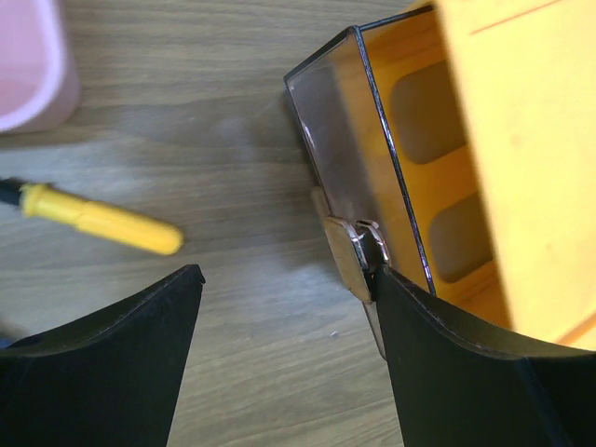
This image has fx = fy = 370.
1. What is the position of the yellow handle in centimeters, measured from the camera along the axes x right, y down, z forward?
(-11.1, -0.5, 20.1)
